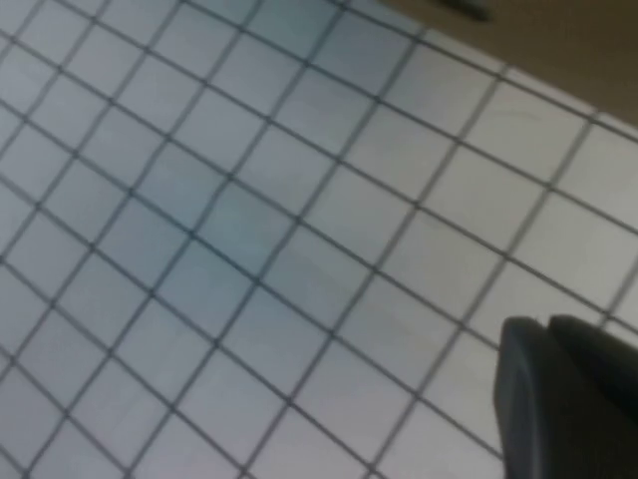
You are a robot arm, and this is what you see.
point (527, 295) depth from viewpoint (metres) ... 0.283
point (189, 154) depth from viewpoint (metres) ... 0.357
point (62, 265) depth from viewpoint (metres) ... 0.361
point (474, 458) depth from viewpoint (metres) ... 0.271
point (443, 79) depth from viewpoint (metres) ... 0.325
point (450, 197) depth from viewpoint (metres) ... 0.307
